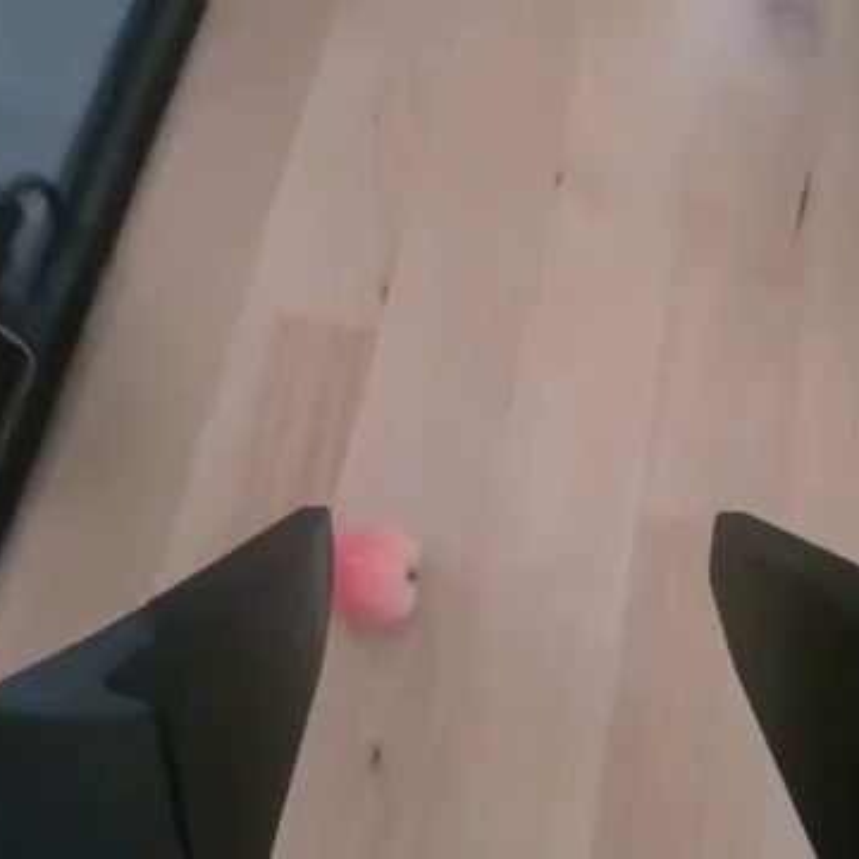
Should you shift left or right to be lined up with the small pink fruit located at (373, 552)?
left

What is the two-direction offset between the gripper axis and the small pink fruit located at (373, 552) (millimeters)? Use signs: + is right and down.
[-35, 53]

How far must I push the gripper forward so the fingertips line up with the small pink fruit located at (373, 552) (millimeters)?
92

